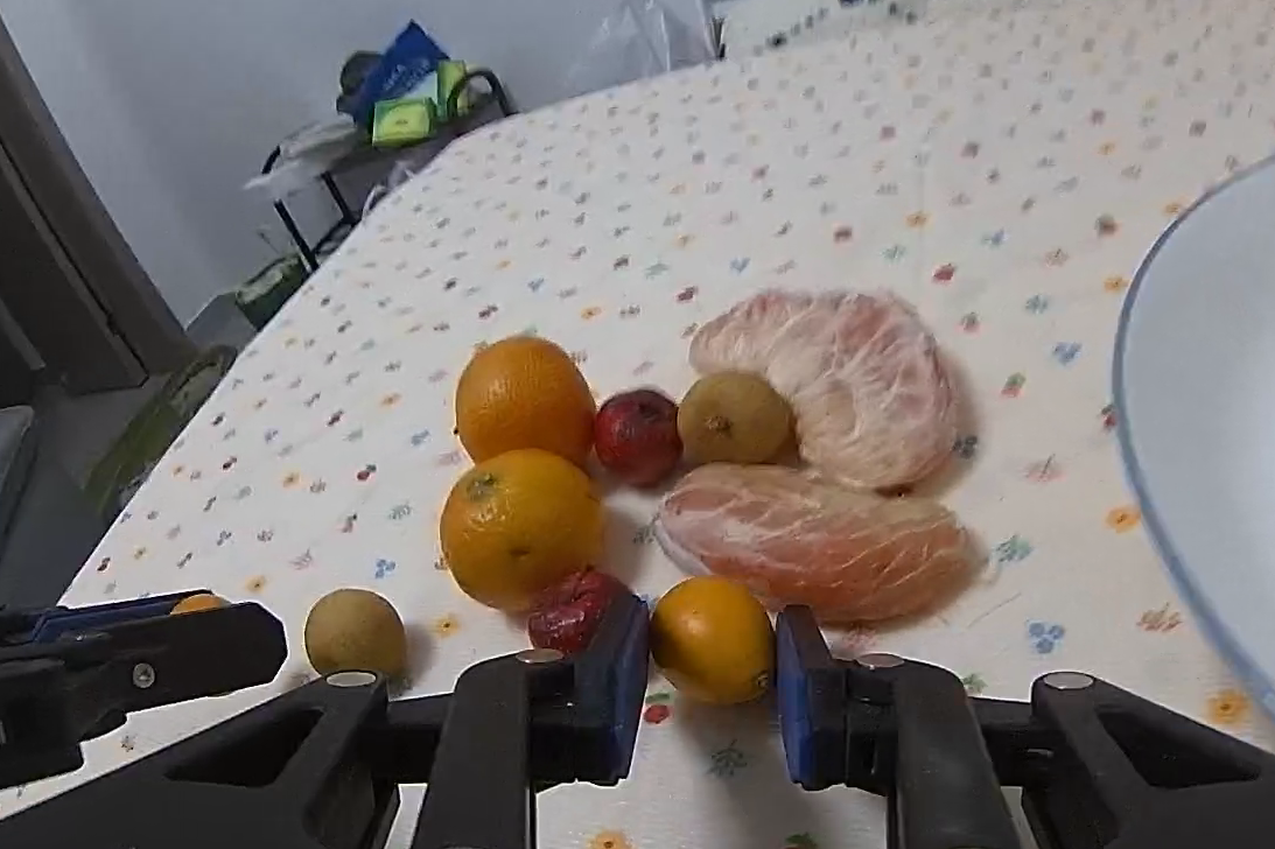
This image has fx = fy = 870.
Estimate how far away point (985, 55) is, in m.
0.39
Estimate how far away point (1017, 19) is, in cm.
41.7
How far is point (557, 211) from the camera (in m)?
0.39
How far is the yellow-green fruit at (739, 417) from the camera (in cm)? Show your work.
Actual size ≈ 2.9 cm
Opposite edges: (676, 421), (794, 415)
Size in pixels = √((794 − 676)² + (421 − 415)²) = 118 px
Depth = focal length × actual size / size in pixels = 870 × 2.9 / 118 = 21.4 cm
